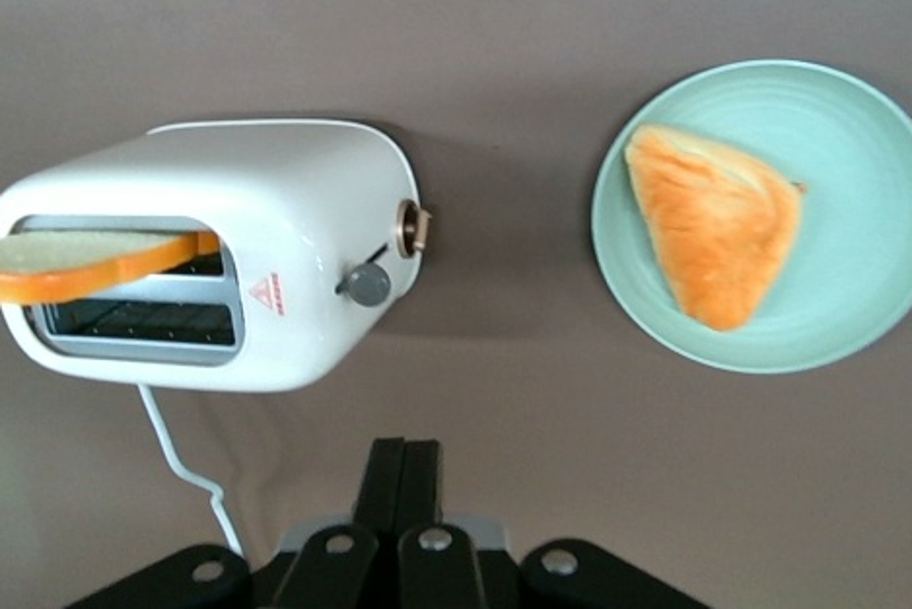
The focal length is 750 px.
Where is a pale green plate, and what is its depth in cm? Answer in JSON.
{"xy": [868, 248], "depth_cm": 45.2}
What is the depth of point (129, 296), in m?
0.424
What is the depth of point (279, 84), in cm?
53.2
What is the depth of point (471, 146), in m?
0.508
